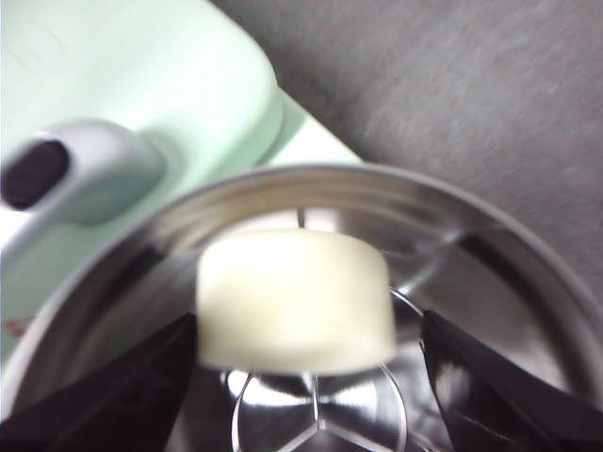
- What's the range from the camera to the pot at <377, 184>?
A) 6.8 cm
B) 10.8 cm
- B) 10.8 cm
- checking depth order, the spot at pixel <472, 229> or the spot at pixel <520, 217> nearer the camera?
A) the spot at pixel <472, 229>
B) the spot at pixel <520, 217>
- A) the spot at pixel <472, 229>
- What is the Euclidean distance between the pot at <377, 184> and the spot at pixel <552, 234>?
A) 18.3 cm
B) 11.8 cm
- A) 18.3 cm
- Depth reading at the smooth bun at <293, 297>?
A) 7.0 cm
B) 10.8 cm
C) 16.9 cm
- B) 10.8 cm
